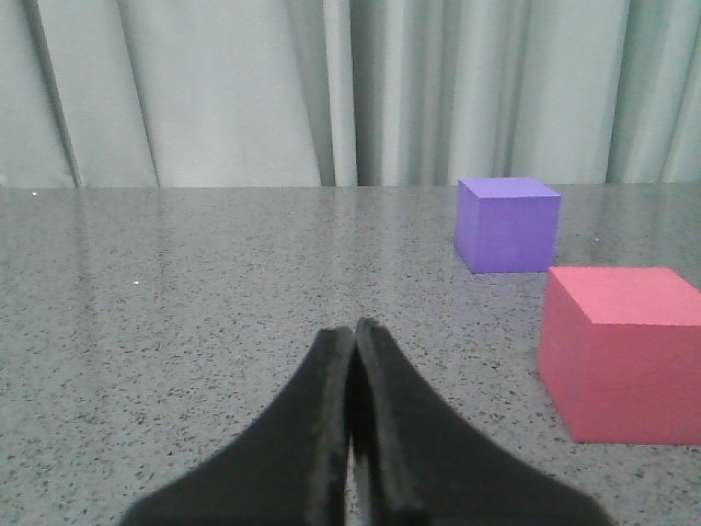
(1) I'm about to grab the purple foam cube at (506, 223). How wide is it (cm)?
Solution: The purple foam cube at (506, 223) is approximately 8.1 centimetres in width.
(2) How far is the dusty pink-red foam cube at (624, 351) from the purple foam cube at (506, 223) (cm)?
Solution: The distance from the dusty pink-red foam cube at (624, 351) to the purple foam cube at (506, 223) is 18.4 centimetres.
